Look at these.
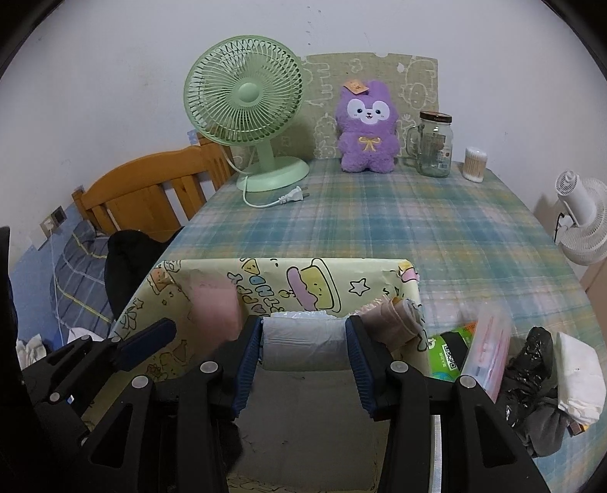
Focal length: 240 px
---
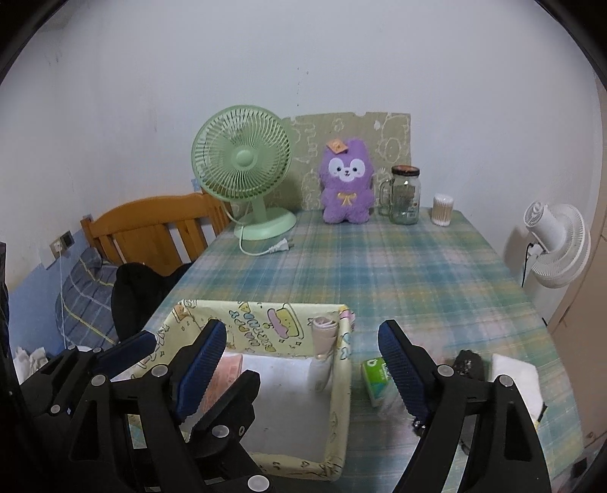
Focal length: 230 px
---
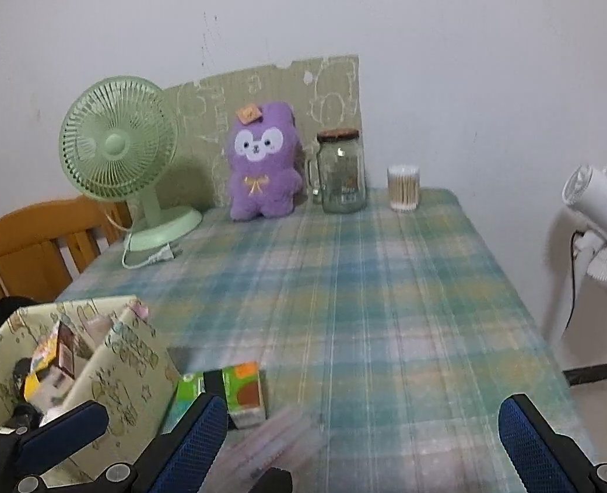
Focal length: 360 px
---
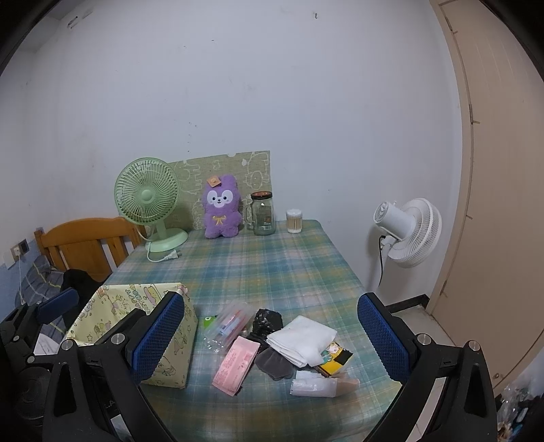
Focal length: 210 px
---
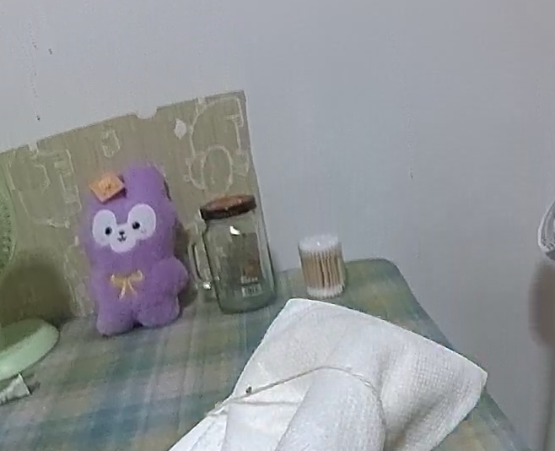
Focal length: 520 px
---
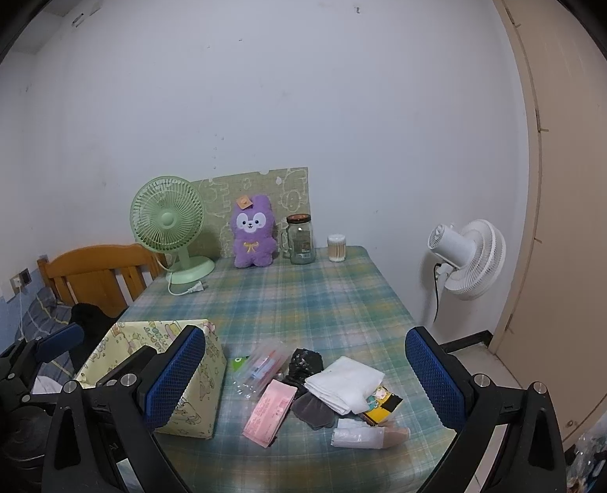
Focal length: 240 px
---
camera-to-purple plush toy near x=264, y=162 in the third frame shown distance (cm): 63.2
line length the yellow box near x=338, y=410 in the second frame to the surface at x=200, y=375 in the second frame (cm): 10.3
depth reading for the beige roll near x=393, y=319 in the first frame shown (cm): 10.4
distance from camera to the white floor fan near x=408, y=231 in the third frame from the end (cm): 67.2
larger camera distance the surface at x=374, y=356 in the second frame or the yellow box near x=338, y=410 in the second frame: surface at x=374, y=356 in the second frame
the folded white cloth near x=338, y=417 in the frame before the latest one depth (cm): 10.3
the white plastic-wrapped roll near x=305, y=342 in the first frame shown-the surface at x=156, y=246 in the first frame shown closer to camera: white plastic-wrapped roll near x=305, y=342 in the first frame shown
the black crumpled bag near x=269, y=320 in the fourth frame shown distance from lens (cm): 31.7
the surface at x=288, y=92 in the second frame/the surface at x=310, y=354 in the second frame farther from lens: surface at x=288, y=92 in the second frame
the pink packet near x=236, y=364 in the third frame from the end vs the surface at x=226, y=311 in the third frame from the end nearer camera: pink packet near x=236, y=364 in the third frame from the end
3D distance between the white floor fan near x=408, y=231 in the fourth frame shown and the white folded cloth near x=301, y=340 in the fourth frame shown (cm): 65.5
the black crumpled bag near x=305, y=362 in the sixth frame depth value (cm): 31.2
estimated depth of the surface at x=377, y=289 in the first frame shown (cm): 14.5
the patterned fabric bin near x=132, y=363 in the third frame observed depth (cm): 25.0
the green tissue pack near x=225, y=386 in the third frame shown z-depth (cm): 27.4
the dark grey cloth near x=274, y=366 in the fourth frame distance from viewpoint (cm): 25.5
